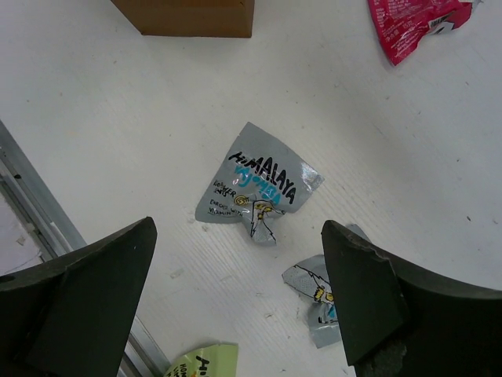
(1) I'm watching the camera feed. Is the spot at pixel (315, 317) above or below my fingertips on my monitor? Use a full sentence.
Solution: In the picture, the spot at pixel (315, 317) is below the fingertips.
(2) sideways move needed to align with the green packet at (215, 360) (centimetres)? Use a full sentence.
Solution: Relative to the jaws, the side-to-side position of the green packet at (215, 360) is 2.6 cm to the left.
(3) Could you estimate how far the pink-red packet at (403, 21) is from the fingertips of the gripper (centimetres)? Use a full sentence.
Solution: Measured at the fingertips, my distance to the pink-red packet at (403, 21) is 23.9 cm.
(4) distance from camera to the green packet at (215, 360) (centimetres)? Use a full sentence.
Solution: Seen from the camera, the green packet at (215, 360) lies at a depth of 27.8 cm.
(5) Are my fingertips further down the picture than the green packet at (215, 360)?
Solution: No.
